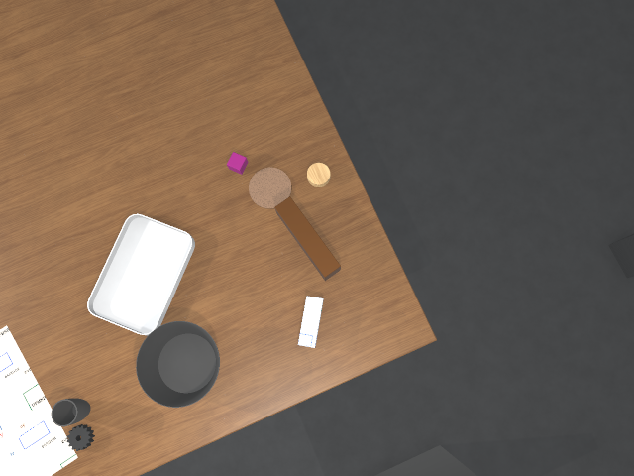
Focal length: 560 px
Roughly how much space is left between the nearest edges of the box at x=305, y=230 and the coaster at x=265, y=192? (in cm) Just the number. 0.9
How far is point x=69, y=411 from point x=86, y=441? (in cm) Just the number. 6.8
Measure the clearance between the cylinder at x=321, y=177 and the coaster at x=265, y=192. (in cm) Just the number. 3.5
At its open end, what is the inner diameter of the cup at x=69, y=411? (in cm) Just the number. 4.3
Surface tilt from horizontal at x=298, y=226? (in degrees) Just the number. 0
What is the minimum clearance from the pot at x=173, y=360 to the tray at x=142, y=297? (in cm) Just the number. 2.3
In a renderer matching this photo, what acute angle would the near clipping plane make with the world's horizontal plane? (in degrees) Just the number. 12
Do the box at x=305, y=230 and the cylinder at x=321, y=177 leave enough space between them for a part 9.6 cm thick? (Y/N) N
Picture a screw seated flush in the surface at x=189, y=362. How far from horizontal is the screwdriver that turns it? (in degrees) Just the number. 90
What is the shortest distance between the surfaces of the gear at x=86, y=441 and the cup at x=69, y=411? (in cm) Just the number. 0.7
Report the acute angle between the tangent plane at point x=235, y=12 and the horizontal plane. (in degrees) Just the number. 0
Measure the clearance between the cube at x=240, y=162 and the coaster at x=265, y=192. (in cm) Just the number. 2.2
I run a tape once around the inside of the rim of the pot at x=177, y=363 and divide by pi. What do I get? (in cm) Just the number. 15.0
